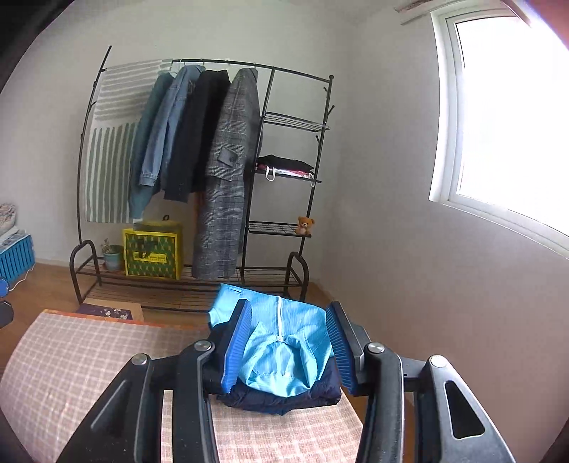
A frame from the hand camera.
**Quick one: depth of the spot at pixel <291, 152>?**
That's 142.4 centimetres.

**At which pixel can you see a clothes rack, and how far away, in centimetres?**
<284, 117>, 96.5 centimetres

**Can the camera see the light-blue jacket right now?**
yep

